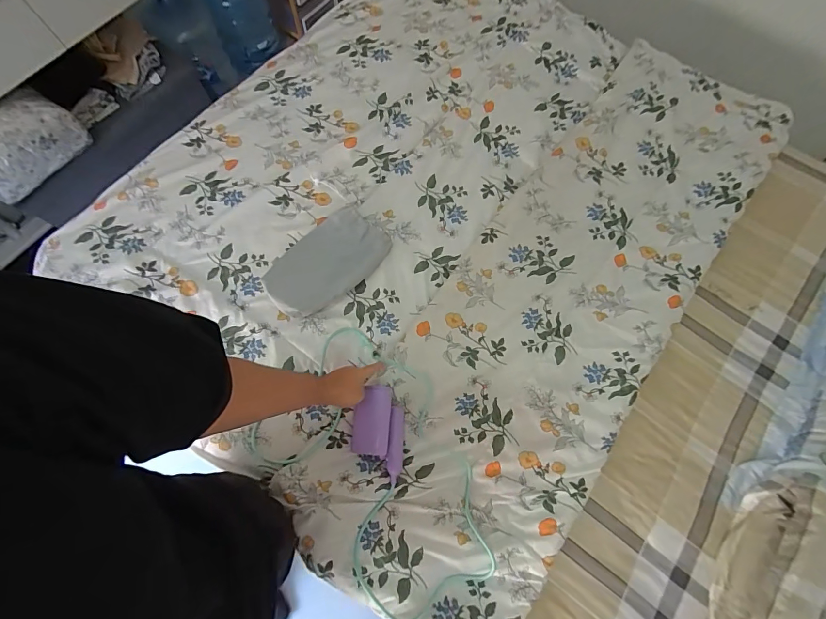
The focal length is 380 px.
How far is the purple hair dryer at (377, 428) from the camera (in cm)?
78.8
